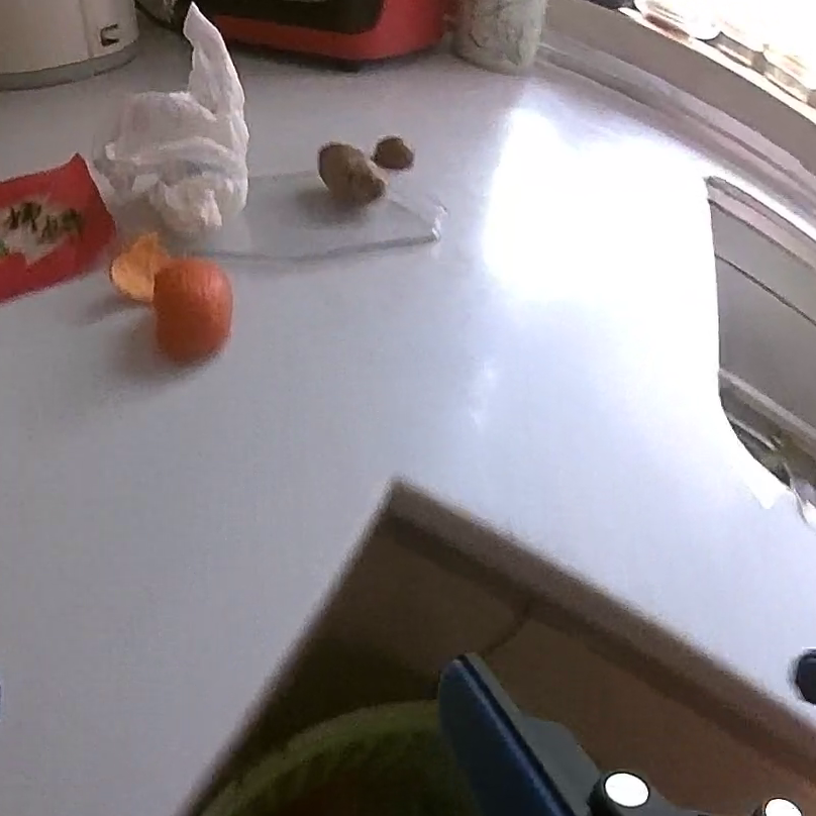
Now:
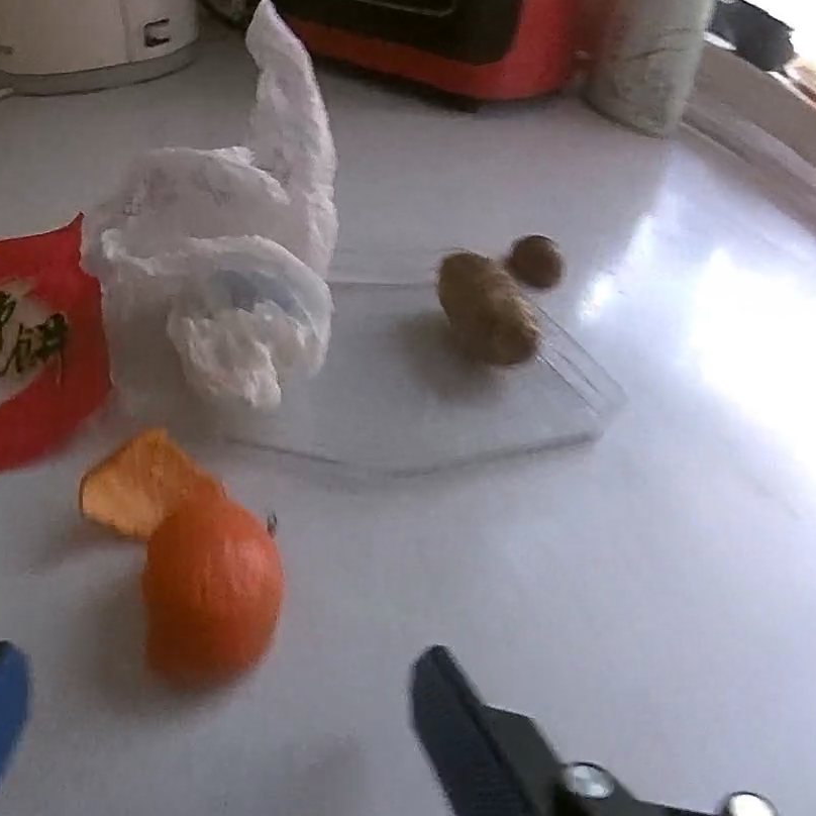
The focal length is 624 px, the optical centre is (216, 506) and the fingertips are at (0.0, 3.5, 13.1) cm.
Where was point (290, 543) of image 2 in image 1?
[235, 283]
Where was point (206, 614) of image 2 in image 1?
[189, 309]
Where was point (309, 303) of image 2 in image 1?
[234, 171]
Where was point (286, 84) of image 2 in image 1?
[209, 53]
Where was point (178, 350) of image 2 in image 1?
[157, 207]
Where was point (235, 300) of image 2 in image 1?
[190, 172]
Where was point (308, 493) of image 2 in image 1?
[242, 273]
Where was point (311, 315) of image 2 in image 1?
[236, 177]
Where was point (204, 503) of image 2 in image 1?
[183, 258]
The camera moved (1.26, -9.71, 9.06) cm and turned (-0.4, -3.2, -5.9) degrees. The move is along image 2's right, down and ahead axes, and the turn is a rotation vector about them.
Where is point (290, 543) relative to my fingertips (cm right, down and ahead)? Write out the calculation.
Same point in image 1: (235, 283)
Lens distortion: small
With the camera's turn undone = (235, 283) rotated by (0.4, 3.2, 5.9) degrees = (293, 282)
Shift in y = 282 − 543 = -261 px
Pixels from centre = 282 − 506 = -224 px
Depth = (focal length × move down − pixels from centre × move ahead) ÷ shift = (624 × (-9.71) − (-224) × 9.06) ÷ (-261) = (-6059.04 − (-2029.44)) ÷ (-261) = -4029.6 ÷ (-261) = 15.4 cm
Right of the camera = (x − centre x) × depth ÷ focal length = (290 − 216) × 15.4 ÷ 624 = 1.8 cm
Down from the camera = (y − centre y) × depth ÷ focal length = (543 − 506) × 15.4 ÷ 624 = 0.9 cm
Offset = (right, down, depth) − fingertips = (1.8, 0.9, 15.4) − (0.0, 3.5, 13.1) = (1.8, -2.6, 2.3) cm
Between the fingers? no
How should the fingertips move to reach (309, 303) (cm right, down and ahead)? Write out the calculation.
Same point in image 1: (234, 171)
Lens distortion: too large to triangulate
Depth ≈ 16.3 cm
Right of the camera ≈ 2.5 cm
Down from the camera ≈ -5.5 cm
Offset = (right, down, depth) − fingertips = (2.5, -5.5, 16.3) − (0.0, 3.5, 13.1) = (2.5, -9.0, 3.2) cm
Between the fingers? no
